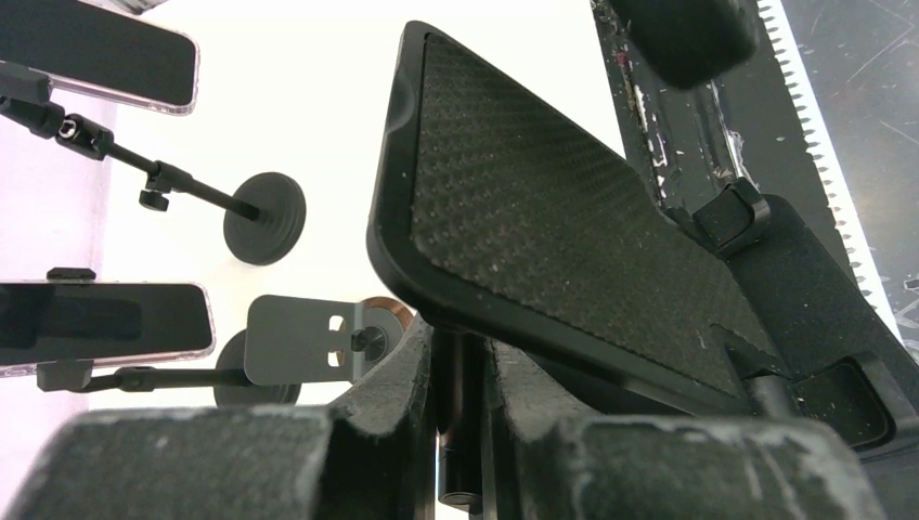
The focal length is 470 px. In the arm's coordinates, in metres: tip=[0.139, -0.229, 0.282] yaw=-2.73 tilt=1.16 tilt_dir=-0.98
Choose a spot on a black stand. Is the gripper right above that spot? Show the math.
Black stand: at (542, 217)
Spot straight below the gripper: (589, 355)
Offset right in the image ~ 0.044 m (measured parallel to the ground, though from here the point appears left of the landing spot)
Offset up in the image ~ 0.007 m
Image right, in the arm's axes = (cos(yaw), sin(yaw)) = (cos(-2.73), sin(-2.73)) = (-0.916, -0.400)
Image up, in the arm's axes = (-sin(yaw), cos(yaw)) = (0.400, -0.916)
Move = offset right * image right + offset up * image up = 0.044 * (-0.916, -0.400) + 0.007 * (0.400, -0.916) = (-0.038, -0.024) m
New position = tip + move = (0.139, -0.229) + (-0.038, -0.024) = (0.101, -0.253) m
Length of the move = sqrt((-0.038)**2 + (-0.024)**2) = 0.045 m
Lined up (within 0.02 m)? 0.045 >= 0.02, so no
